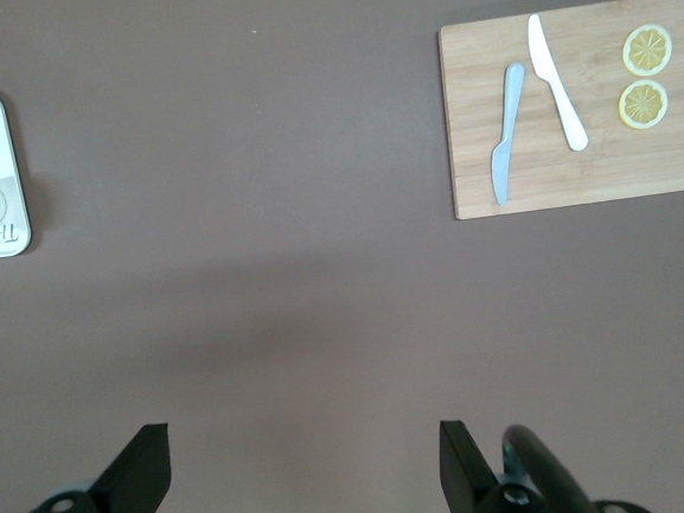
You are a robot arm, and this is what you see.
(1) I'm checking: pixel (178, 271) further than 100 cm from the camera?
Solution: no
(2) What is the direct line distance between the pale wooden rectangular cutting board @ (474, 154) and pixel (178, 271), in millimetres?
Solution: around 420 mm
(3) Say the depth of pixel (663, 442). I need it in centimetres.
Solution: around 65.3 cm
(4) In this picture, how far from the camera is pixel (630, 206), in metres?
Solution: around 0.606 m
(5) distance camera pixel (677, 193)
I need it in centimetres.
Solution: around 60.4 cm
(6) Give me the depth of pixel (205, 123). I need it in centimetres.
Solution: around 59.3 cm
